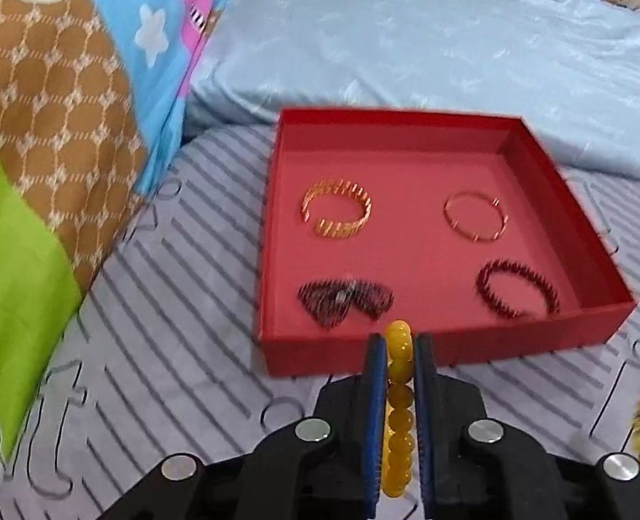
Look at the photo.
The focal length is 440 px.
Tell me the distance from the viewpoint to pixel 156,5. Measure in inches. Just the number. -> 14.4
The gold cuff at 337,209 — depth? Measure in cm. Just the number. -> 36.6
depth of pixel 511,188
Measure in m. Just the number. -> 0.388
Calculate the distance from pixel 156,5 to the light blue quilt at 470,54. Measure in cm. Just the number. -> 40.6
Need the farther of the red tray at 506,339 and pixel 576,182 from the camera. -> pixel 576,182
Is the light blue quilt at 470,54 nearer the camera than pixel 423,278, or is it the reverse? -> pixel 423,278
